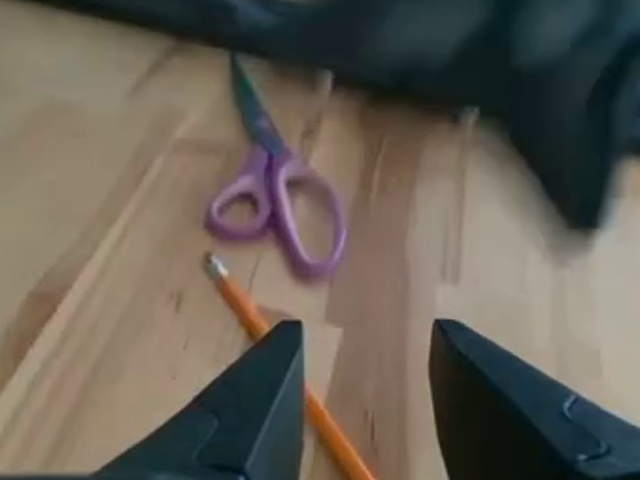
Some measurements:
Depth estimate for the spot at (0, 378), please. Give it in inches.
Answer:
10.0
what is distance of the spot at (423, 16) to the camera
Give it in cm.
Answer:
14.0
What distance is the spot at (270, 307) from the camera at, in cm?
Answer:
30.3
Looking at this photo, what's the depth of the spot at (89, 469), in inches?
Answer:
9.3
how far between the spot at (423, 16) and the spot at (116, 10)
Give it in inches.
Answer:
15.1
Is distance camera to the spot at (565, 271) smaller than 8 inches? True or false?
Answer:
false
